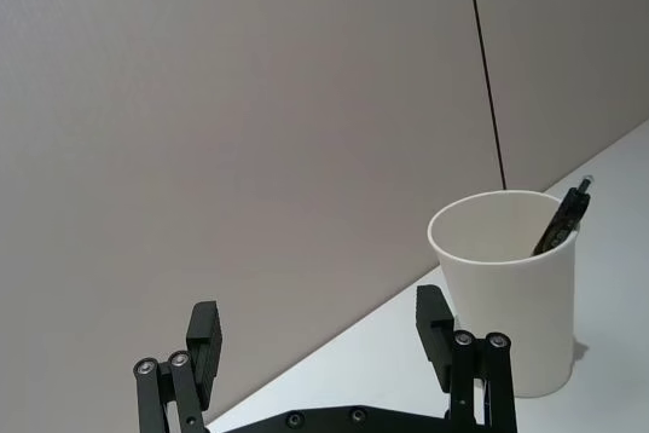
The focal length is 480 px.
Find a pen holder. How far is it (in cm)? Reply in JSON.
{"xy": [505, 290], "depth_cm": 26.9}
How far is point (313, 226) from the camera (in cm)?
39.2
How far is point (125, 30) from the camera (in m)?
0.30
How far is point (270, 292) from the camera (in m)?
0.38
